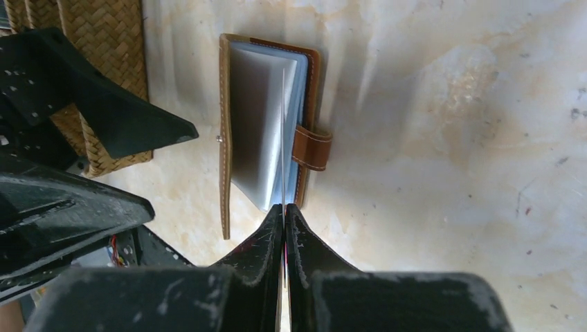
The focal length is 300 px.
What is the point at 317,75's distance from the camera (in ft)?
0.54

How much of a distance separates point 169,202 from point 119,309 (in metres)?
0.33

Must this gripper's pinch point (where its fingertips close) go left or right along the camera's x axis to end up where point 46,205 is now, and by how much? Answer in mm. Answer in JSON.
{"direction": "left", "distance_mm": 116}

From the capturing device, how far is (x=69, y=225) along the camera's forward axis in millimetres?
150

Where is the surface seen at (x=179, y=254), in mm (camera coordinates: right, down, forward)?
(-137, 105, 359)

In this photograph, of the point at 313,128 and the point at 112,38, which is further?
the point at 112,38

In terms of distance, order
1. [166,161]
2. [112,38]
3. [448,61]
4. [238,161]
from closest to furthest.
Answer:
[448,61] → [238,161] → [112,38] → [166,161]

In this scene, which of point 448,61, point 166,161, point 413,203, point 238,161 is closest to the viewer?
point 448,61

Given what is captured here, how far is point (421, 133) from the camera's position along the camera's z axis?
14.0 centimetres

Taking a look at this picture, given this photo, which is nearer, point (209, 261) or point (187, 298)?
point (187, 298)

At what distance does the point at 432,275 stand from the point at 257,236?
0.236ft

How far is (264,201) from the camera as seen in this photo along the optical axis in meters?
0.20

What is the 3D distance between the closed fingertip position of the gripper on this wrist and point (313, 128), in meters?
0.06

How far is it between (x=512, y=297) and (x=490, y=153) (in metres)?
0.07

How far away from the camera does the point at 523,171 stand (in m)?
0.12

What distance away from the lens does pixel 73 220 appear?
0.15 meters

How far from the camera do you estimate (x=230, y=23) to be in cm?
20.0

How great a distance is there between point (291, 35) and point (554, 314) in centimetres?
18.4

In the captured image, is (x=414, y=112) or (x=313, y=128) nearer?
(x=414, y=112)

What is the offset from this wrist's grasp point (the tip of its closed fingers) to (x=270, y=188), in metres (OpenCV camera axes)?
(-0.011, -0.007, 0.042)

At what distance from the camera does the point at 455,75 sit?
125 millimetres

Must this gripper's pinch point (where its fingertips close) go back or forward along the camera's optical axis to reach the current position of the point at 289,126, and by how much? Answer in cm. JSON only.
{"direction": "forward", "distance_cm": 2.1}

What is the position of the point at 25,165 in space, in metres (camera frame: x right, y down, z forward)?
(-0.123, -0.001, 0.135)

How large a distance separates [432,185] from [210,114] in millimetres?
174

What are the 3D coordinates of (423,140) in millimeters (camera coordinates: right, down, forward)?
(61, -13, 141)

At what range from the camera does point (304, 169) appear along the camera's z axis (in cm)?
18.9

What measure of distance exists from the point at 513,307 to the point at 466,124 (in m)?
0.09
